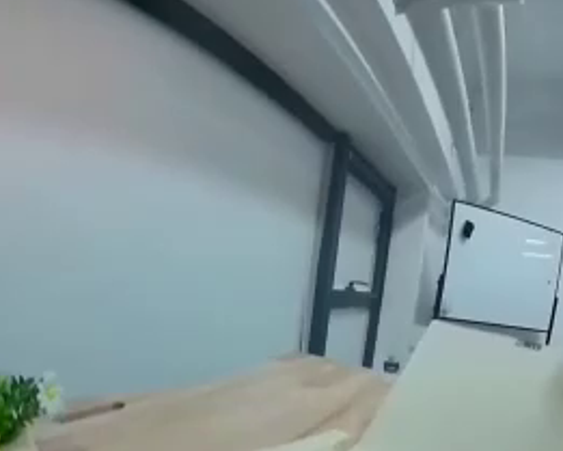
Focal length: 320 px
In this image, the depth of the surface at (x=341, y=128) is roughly 68.0 inches.
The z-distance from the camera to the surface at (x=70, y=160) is 30.9 inches.
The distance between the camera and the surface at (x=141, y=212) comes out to 37.2 inches.
